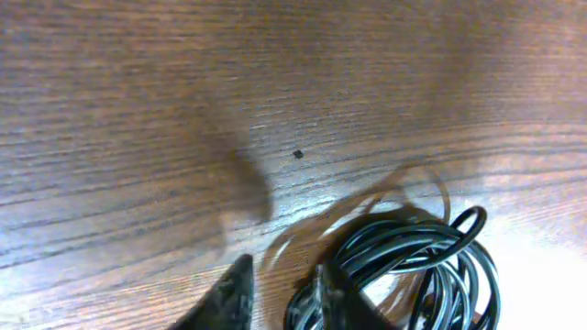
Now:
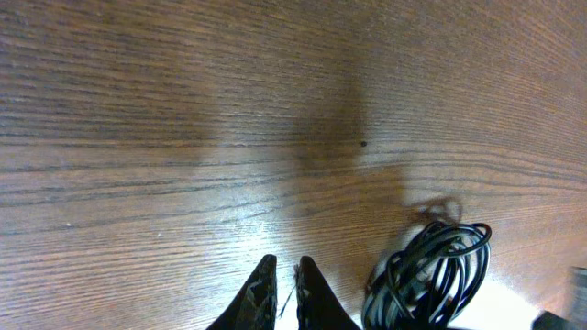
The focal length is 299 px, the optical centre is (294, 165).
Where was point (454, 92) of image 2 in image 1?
[427, 61]
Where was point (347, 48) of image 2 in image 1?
[221, 30]
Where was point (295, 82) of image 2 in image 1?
[153, 91]
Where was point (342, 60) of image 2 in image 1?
[220, 49]
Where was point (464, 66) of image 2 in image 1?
[433, 22]
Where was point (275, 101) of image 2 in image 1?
[131, 122]
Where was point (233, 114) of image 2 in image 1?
[70, 150]
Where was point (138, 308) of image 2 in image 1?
out of view
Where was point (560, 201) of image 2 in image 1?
out of view
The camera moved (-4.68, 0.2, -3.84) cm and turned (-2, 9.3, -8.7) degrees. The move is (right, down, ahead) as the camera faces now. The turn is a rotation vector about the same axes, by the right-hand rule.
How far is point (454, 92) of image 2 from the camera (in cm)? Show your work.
In image 1: (427, 61)
Lens distortion: small
With the camera's turn undone = (427, 61) rotated by (2, -9.3, 8.7) degrees = (388, 73)
Shift in x = 388 - 454 = -66 px
Pixels from centre = 388 - 294 = 94 px
Depth = (focal length * move right - pixels from centre * move ahead) / shift = (299 * (-4.68) - 94 * (-3.84)) / (-66) = (-1399.32 - (-360.96)) / (-66) = -1038.36 / (-66) = 15.7 cm
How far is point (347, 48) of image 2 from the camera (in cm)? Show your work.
In image 1: (221, 30)
Lens distortion: small
With the camera's turn undone = (221, 30) rotated by (2, -9.3, 8.7) degrees = (190, -4)
Shift in x = 190 - 347 = -157 px
Pixels from centre = 190 - 294 = -104 px
Depth = (focal length * move right - pixels from centre * move ahead) / shift = (299 * (-4.68) - (-104) * (-3.84)) / (-157) = (-1399.32 - 399.36) / (-157) = -1798.68 / (-157) = 11.5 cm
